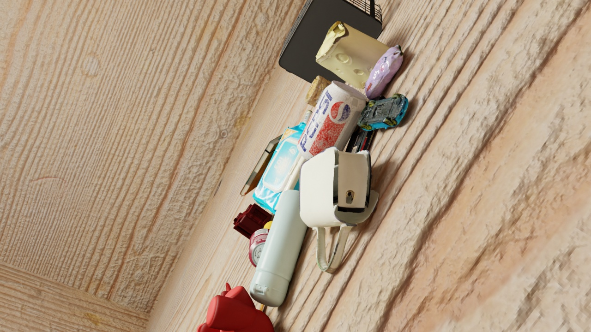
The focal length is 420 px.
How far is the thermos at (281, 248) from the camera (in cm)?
76.7
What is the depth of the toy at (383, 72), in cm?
73.4
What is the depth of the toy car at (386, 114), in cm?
64.3
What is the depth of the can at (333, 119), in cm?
73.4
